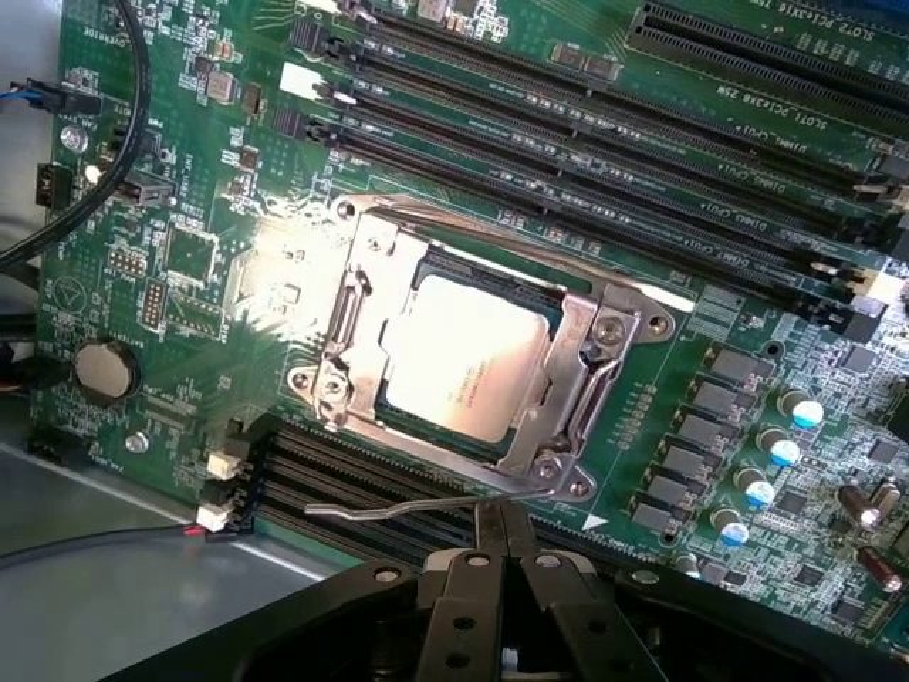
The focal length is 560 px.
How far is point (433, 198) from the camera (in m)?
0.155
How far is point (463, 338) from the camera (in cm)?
15.7
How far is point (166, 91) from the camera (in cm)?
16.0
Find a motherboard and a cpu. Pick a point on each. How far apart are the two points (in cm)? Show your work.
Motherboard: at (271, 235), depth ≈ 16.7 cm
Cpu: at (462, 355), depth ≈ 15.9 cm
Gap across the image ≈ 6.7 cm
Depth gap = 16.7 - 15.9 = 0.8 cm
Straight-line distance = sqrt(gap across the image^2 + depth gap^2) = sqrt(6.7^2 + 0.8^2) = 6.7 cm
